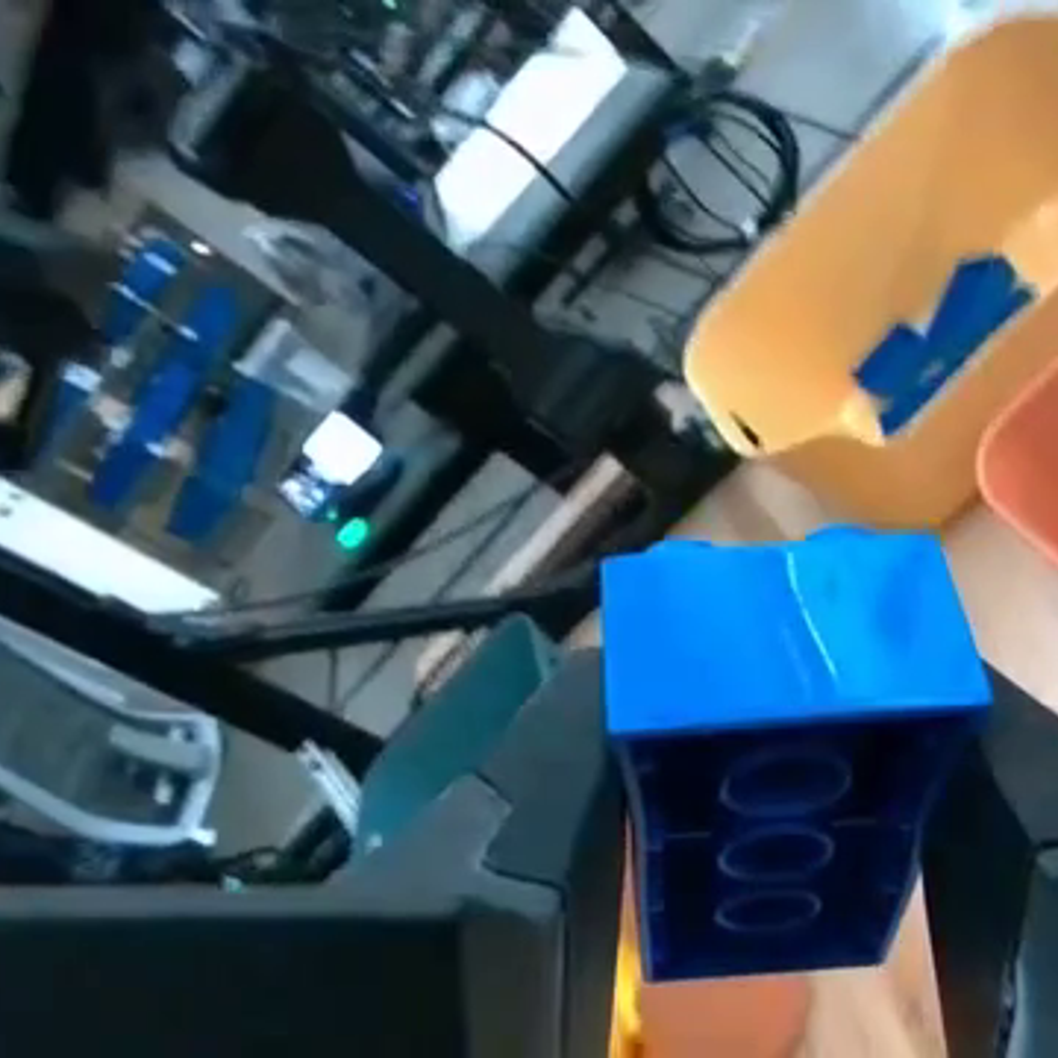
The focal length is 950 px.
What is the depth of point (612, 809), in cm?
8.3
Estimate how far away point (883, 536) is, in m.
0.09
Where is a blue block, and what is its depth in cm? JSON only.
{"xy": [797, 686], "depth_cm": 7.7}
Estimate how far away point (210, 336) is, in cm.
448.8
